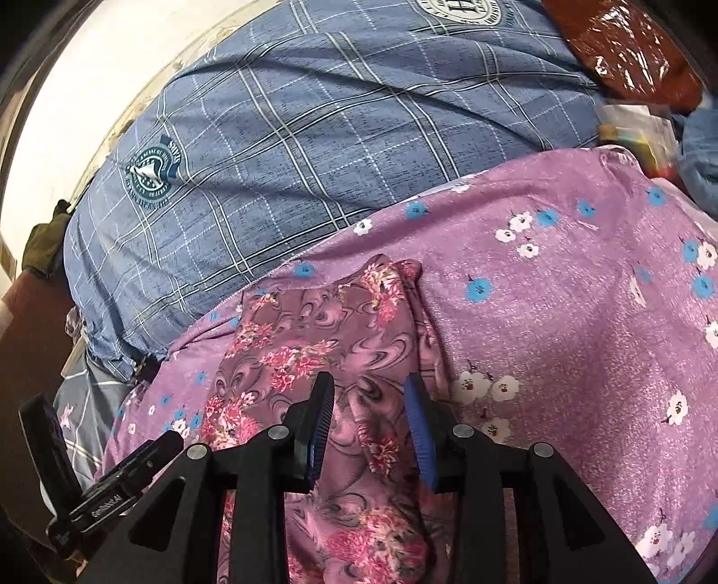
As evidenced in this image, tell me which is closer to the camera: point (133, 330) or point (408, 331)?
point (408, 331)

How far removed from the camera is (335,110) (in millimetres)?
264

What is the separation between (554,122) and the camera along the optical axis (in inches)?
9.43

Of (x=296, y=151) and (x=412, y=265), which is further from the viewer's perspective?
(x=296, y=151)

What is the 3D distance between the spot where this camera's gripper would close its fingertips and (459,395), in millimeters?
69

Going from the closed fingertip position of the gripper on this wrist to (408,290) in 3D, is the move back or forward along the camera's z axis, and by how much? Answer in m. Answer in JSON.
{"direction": "forward", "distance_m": 0.077}

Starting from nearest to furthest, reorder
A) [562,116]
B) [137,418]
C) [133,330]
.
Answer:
1. [562,116]
2. [137,418]
3. [133,330]

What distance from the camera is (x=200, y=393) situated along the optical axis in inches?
11.86

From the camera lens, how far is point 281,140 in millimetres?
288

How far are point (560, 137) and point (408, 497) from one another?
1.389 ft

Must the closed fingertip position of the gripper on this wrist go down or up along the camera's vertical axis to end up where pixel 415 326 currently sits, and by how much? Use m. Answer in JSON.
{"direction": "up", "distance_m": 0.024}

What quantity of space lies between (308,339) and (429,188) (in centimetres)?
21.9

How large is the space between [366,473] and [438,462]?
0.07 metres

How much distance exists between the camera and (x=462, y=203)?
247mm

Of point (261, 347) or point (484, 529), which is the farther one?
point (261, 347)

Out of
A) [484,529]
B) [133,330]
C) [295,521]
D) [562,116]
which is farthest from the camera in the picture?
[133,330]

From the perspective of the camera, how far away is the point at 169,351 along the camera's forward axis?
42.4 cm

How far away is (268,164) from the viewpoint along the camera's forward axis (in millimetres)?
298

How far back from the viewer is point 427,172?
0.945 ft

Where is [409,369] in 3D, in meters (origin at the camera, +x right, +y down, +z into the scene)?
(0.027, 0.036, 0.157)

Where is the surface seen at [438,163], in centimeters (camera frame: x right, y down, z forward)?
(8.7, -16.8, 28.2)

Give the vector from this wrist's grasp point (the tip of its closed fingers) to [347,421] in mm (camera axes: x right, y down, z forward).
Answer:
(-11, 28, 18)

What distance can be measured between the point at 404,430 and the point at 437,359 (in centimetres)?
4.9

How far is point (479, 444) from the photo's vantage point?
0.07 meters

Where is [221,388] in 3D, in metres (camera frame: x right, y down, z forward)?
(-0.123, 0.070, 0.210)

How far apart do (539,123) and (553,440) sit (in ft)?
1.18

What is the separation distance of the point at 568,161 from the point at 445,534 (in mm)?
349
